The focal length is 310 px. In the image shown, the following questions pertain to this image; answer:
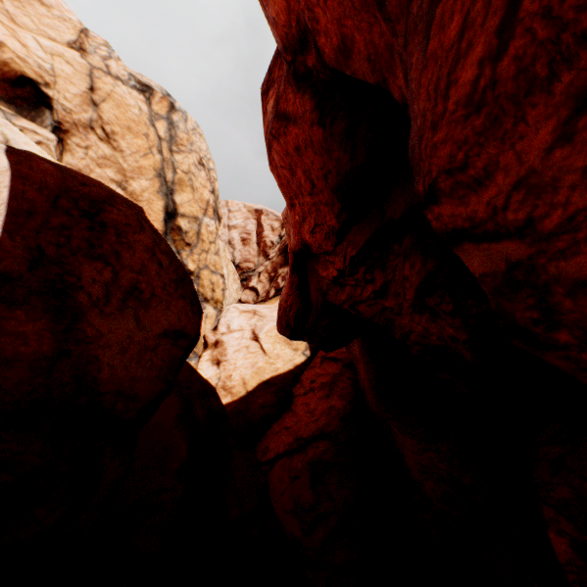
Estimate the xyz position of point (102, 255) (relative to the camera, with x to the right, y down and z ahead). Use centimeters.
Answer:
(-245, -49, 400)

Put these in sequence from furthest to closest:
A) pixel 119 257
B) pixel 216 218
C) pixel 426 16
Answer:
pixel 216 218
pixel 119 257
pixel 426 16

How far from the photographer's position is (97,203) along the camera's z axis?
12.9 ft

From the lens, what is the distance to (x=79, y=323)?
377 cm

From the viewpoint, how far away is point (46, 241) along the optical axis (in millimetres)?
3555

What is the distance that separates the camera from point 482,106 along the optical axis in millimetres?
1948

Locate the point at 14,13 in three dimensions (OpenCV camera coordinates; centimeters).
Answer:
(-1274, -1279, 1406)

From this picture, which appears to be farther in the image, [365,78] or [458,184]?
[365,78]

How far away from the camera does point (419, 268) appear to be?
4.82 metres

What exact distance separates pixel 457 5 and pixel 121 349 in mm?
4591

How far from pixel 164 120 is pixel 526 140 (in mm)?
22790

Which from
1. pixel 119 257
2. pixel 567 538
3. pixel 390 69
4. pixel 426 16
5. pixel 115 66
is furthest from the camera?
pixel 115 66

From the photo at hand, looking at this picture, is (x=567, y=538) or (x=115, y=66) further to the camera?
(x=115, y=66)

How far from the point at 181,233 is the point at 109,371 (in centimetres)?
1759

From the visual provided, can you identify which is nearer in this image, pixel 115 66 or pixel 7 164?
pixel 7 164

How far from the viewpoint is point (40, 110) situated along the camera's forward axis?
13.1 meters

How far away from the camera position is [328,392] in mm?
17372

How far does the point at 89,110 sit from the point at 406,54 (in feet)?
59.0

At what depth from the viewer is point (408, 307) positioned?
5968 millimetres

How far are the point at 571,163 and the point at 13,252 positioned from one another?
476 centimetres

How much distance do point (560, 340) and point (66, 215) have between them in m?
4.86

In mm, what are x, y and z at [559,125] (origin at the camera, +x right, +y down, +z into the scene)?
(1397, -882, 1643)

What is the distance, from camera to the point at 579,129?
5.14 ft
